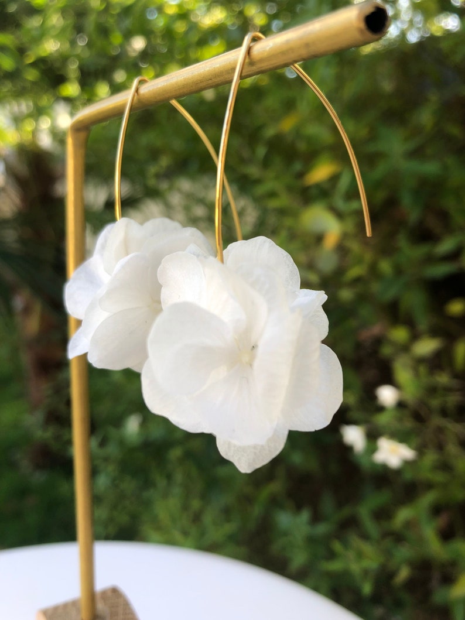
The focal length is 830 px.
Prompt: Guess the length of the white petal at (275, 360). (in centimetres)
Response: 2.6 cm

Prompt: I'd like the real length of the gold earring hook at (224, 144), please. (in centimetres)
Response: 4.6 cm

